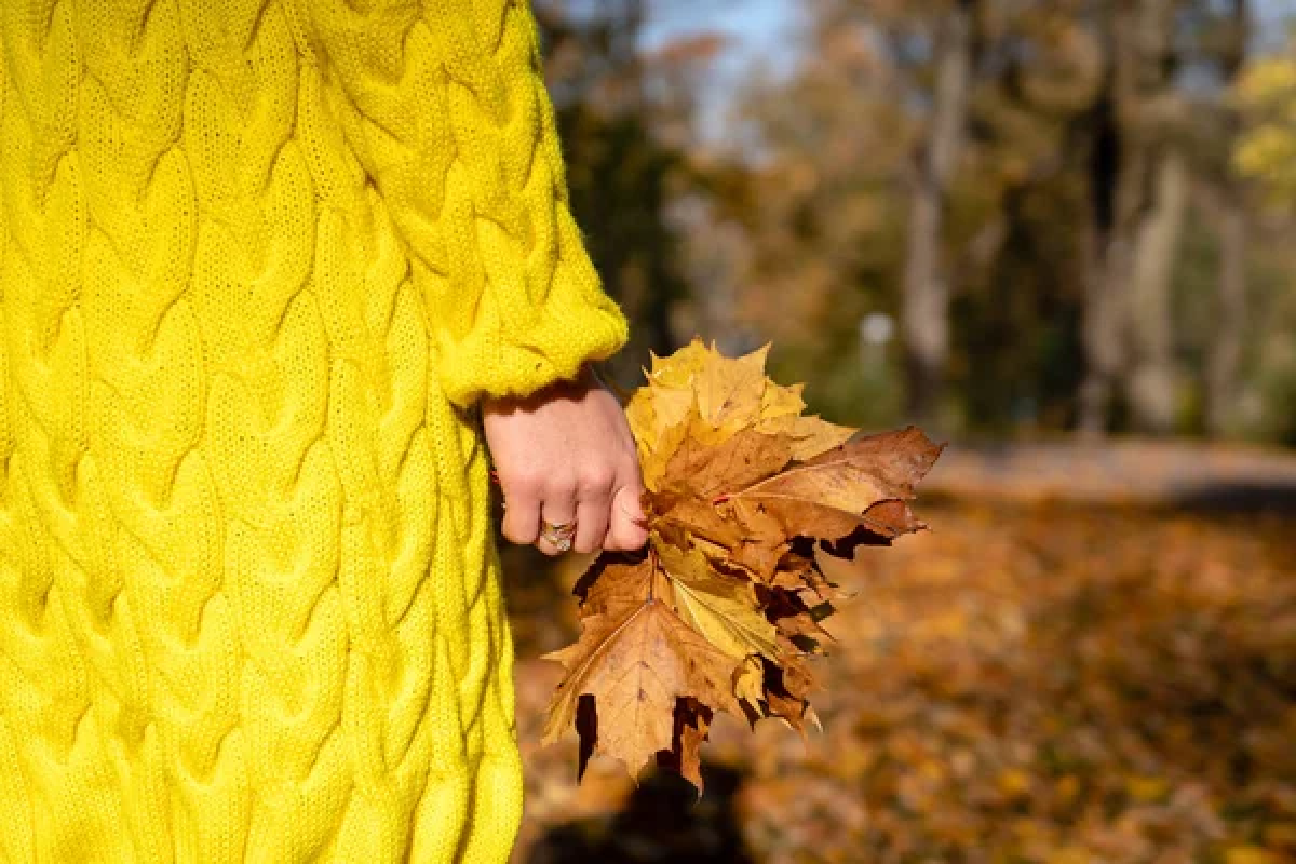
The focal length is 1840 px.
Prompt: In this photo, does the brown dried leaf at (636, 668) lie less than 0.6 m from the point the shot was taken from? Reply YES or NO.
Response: NO

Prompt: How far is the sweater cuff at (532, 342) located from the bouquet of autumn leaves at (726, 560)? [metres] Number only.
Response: 0.188

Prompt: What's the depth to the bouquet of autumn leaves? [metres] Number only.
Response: 1.063

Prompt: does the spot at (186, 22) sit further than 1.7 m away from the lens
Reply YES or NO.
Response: NO

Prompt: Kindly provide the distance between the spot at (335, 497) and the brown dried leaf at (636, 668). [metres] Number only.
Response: 0.205

